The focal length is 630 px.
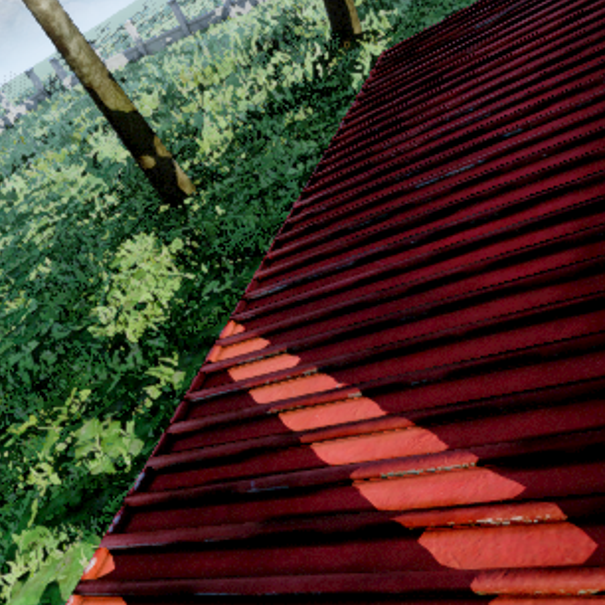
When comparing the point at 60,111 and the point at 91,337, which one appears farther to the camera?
the point at 60,111

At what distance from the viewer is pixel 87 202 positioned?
19.0 m

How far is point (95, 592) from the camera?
219 cm

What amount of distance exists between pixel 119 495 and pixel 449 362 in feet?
21.3

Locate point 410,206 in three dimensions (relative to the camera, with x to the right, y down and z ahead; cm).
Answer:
(54, -47, 308)

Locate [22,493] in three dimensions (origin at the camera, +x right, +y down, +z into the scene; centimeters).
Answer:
(-377, 259, 881)

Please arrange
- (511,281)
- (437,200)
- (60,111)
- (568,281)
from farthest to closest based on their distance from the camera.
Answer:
(60,111)
(437,200)
(511,281)
(568,281)

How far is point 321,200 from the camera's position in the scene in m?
3.88

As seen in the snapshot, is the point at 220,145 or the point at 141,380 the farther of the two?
the point at 220,145

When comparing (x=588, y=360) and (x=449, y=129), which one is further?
(x=449, y=129)

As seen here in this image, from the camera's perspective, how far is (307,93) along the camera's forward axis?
56.5ft

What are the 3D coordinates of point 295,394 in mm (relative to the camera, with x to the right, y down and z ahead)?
(-21, 353, 2445)

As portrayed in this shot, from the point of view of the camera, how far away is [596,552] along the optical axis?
1.32 m

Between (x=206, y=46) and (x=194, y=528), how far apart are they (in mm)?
29315

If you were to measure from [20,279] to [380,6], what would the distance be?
563 inches

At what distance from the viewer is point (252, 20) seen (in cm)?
3012

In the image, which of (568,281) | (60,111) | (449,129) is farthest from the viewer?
(60,111)

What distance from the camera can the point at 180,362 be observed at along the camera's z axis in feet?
31.5

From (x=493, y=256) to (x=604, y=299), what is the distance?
587mm

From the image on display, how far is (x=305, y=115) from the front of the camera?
51.7ft

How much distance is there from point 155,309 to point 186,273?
3.30ft

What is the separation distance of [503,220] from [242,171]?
1273cm

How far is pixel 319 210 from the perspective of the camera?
3.71m
